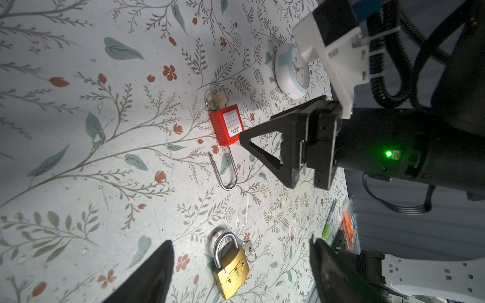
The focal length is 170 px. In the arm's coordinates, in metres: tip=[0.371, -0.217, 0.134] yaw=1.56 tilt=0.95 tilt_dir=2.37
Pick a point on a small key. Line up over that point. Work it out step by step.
Small key: at (247, 246)
Where the gripper would land: (161, 218)
Offset right in the image ≈ 0.134 m
Offset up in the image ≈ -0.056 m
Image right, in the arm's axes = (cos(yaw), sin(yaw)) = (cos(1.56), sin(1.56)) = (0.011, 1.000)
Image up, in the arm's axes = (-sin(yaw), cos(yaw)) = (-1.000, 0.011)
Move = offset right × image right + offset up × image up = 0.134 × (0.011, 1.000) + (-0.056) × (-1.000, 0.011) = (0.057, 0.133) m
Target = tip + move = (0.371, -0.217) + (0.057, 0.133) = (0.428, -0.084) m
Length of the move = √(0.057² + 0.133²) = 0.145 m
Already lined up (within 0.02 m)? 0.145 ≥ 0.02, so no
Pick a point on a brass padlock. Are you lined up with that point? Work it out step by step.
Brass padlock: at (230, 273)
Where the gripper would land: (161, 218)
Offset right in the image ≈ 0.086 m
Offset up in the image ≈ -0.071 m
Image right, in the arm's axes = (cos(yaw), sin(yaw)) = (cos(1.56), sin(1.56)) = (0.011, 1.000)
Image up, in the arm's axes = (-sin(yaw), cos(yaw)) = (-1.000, 0.011)
Move = offset right × image right + offset up × image up = 0.086 × (0.011, 1.000) + (-0.071) × (-1.000, 0.011) = (0.072, 0.085) m
Target = tip + move = (0.371, -0.217) + (0.072, 0.085) = (0.443, -0.132) m
Length of the move = √(0.072² + 0.085²) = 0.111 m
Lined up (within 0.02 m)? 0.111 ≥ 0.02, so no
